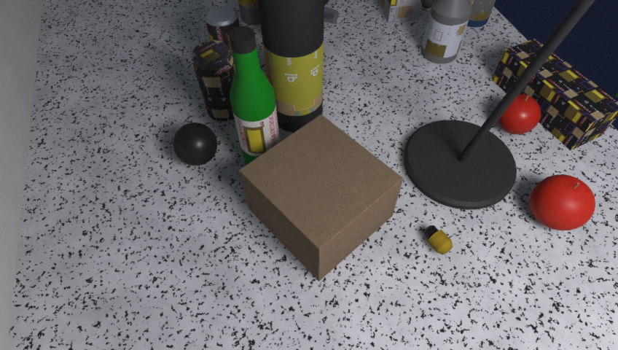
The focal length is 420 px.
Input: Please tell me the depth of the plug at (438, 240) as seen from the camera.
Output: 558 millimeters
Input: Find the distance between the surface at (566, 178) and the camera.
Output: 560 millimeters
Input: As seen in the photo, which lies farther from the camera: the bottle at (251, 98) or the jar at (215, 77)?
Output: the jar
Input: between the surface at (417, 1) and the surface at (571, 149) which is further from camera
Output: the surface at (417, 1)
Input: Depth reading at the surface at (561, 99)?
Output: 651 millimeters
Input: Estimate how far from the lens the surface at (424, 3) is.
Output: 888 millimeters
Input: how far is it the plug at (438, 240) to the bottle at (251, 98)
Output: 307 millimeters
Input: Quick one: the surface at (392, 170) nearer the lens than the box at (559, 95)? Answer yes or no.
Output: yes
